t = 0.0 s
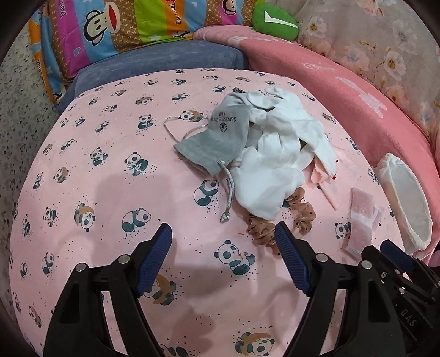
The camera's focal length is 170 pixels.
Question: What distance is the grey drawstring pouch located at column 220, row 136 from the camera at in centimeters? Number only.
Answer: 19.7

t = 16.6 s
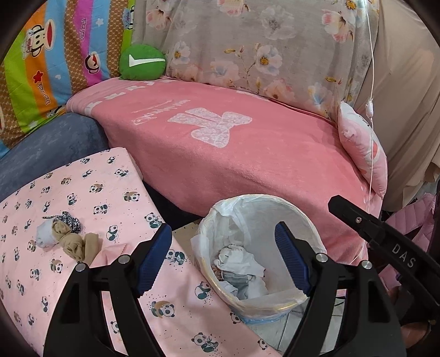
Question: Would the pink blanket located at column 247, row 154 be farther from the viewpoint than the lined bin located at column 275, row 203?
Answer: yes

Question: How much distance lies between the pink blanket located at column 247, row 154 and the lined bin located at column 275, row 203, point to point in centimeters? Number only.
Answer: 14.3

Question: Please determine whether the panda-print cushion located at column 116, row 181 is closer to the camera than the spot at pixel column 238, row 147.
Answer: yes

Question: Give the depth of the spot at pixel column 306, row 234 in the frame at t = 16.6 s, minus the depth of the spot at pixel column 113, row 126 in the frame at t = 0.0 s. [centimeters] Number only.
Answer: 10.5

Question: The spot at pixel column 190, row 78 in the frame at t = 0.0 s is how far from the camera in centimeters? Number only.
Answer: 31.8

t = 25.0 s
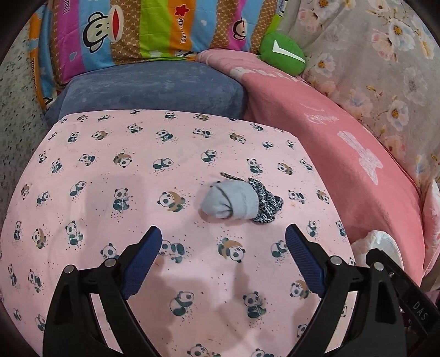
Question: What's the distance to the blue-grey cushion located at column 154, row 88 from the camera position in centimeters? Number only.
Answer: 43.7

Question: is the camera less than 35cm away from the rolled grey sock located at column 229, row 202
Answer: yes

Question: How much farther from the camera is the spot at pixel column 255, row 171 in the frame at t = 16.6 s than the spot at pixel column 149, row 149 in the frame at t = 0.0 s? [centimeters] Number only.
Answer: 18.4

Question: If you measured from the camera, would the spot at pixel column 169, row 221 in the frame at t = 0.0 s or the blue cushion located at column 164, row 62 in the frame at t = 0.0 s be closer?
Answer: spot at pixel column 169, row 221 in the frame at t = 0.0 s

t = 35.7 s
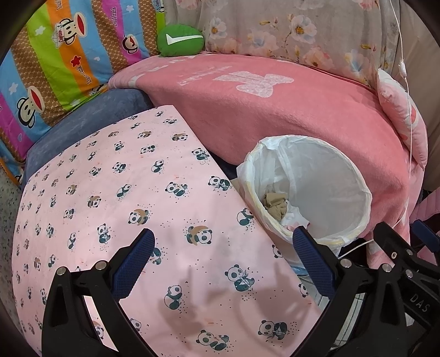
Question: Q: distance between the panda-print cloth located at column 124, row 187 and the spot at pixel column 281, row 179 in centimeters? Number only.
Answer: 34.2

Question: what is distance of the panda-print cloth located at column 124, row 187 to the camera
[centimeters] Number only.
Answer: 26.7

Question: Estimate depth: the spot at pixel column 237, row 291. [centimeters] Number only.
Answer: 16.6

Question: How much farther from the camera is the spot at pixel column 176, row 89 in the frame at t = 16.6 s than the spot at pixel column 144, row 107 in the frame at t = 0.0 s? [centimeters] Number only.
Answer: 52.5

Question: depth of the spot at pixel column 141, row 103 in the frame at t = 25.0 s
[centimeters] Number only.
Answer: 40.6

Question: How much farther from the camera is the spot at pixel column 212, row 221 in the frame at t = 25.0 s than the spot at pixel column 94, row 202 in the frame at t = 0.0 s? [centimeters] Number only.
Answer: 6.5

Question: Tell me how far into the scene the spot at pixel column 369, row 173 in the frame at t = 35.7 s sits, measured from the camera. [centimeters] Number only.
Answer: 28.5

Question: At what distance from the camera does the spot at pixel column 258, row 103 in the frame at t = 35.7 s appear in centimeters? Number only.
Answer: 38.6

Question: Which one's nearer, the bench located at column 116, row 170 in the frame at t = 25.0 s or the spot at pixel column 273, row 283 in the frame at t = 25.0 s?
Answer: spot at pixel column 273, row 283 in the frame at t = 25.0 s

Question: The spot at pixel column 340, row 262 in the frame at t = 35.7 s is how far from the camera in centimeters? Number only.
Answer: 6.1

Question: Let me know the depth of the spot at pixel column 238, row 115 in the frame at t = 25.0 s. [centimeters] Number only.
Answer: 69.7

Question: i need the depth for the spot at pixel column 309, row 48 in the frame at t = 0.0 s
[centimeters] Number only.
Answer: 80.1

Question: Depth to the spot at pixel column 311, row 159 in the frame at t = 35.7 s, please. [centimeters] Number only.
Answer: 35.2

